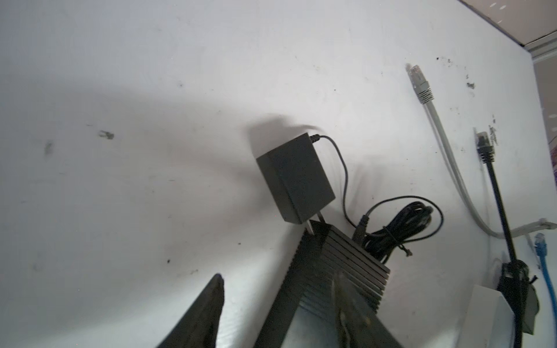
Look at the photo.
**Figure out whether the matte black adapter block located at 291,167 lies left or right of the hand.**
right

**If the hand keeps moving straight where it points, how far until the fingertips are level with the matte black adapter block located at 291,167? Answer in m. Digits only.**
0.052

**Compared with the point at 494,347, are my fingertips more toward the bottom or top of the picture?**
top

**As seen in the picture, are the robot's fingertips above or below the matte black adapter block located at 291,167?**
below

